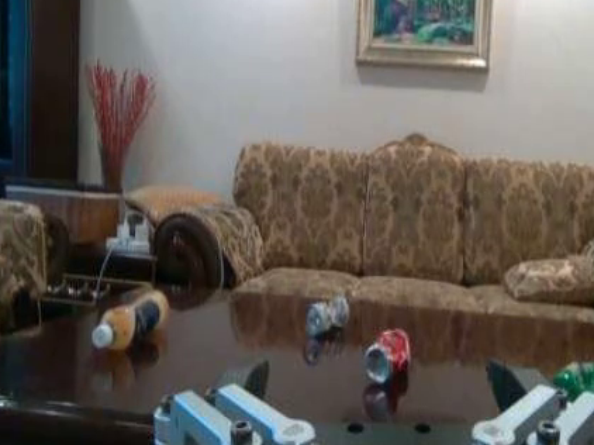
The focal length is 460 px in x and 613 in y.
[INFO] the small silver-grey can located at (324, 317) range from camera: 3.5 ft
[INFO] the red crushed can located at (386, 354) range from camera: 2.7 ft
[INFO] the surface at (462, 117) range from camera: 8.7 ft
[INFO] the surface at (57, 92) range from camera: 9.7 ft
[INFO] the tan bottle located at (130, 317) range from camera: 3.1 ft
[INFO] the surface at (296, 193) range from camera: 8.3 ft
